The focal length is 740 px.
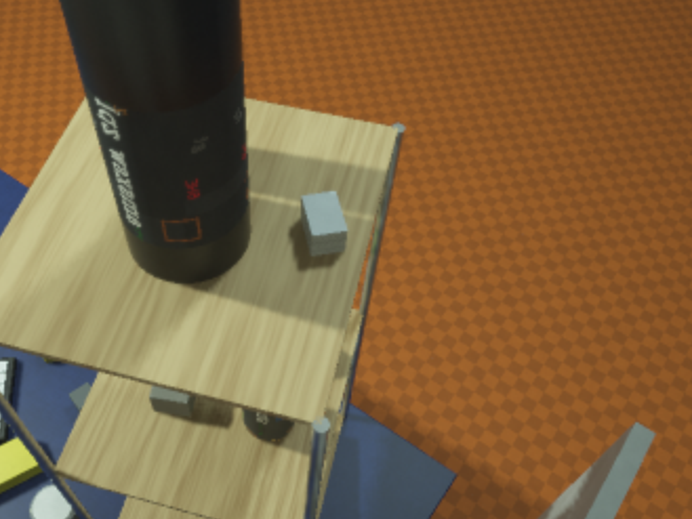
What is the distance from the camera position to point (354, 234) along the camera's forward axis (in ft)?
1.734

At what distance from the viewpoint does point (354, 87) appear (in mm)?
2813

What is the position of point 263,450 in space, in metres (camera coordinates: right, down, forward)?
(-0.081, 0.188, 0.714)

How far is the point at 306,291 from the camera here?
0.497 metres

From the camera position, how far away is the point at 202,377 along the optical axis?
0.453 m

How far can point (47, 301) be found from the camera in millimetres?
476

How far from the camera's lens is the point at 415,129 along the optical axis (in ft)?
8.874

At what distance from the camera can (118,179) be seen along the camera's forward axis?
0.422 meters

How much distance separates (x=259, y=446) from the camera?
0.716 m

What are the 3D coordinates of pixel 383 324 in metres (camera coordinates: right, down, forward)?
(0.109, 0.195, 2.213)
